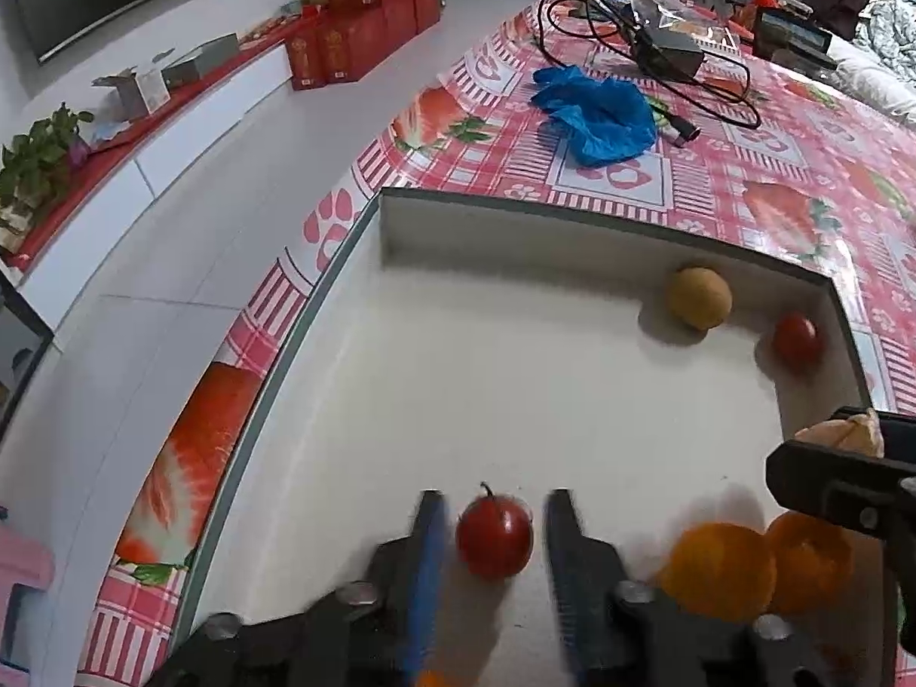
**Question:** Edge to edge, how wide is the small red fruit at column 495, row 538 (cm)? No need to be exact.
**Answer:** 2

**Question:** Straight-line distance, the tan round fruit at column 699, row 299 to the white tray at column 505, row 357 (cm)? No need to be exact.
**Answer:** 8

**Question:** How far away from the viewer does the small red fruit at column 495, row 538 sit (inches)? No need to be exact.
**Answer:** 5

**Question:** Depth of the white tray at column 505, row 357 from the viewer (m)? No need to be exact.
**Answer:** 0.18

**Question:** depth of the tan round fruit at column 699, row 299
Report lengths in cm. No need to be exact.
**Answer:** 17

